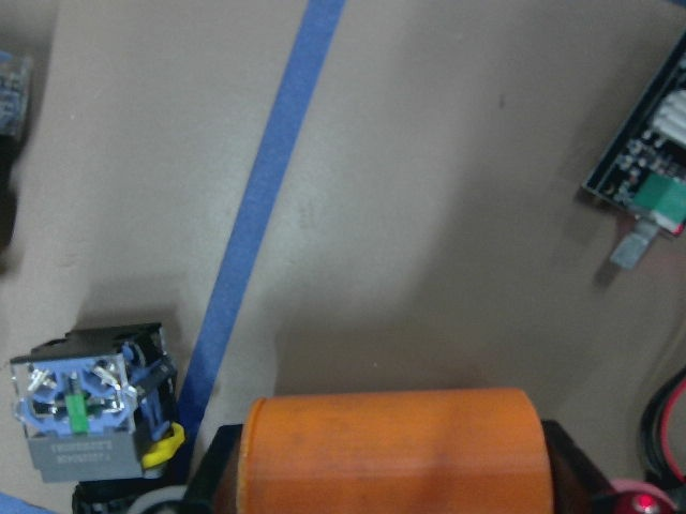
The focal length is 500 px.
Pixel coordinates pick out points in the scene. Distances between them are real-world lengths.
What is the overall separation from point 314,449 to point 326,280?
52 mm

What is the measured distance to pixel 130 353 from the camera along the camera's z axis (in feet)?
0.483

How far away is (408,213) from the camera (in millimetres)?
154

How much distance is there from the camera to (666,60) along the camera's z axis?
136 mm

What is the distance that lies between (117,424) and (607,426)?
155mm

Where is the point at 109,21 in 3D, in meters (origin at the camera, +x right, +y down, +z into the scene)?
(-0.070, -0.070, 0.146)

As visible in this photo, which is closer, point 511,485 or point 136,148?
point 511,485

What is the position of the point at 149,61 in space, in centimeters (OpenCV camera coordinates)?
(-5.9, -5.9, 14.8)

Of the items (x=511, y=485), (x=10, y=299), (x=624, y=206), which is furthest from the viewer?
(x=10, y=299)

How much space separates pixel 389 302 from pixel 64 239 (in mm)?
107

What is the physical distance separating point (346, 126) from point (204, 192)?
4.9cm

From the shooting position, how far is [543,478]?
124mm

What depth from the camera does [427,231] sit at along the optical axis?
15.5 centimetres

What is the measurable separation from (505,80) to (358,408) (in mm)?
103

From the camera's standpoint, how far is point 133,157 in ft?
0.507

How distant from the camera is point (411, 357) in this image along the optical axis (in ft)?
0.537

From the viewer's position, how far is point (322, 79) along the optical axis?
14.7 cm

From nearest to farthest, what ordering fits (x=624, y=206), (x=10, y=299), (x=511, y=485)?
(x=511, y=485), (x=624, y=206), (x=10, y=299)

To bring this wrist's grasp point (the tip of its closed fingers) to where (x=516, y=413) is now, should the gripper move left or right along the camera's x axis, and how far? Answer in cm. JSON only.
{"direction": "right", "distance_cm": 3.3}

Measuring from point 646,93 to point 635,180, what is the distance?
0.079 ft

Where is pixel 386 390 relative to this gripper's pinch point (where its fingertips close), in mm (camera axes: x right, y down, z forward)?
(1, -13, 6)

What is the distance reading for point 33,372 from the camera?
14.0cm

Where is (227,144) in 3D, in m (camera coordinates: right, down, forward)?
(-0.036, -0.035, 0.152)

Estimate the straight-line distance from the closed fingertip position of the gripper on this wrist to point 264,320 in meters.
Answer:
0.054

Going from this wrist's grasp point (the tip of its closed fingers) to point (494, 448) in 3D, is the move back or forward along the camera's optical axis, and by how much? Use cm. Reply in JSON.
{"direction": "back", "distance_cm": 3.3}

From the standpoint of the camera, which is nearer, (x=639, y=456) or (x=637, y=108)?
(x=637, y=108)

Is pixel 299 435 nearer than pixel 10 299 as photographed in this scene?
Yes
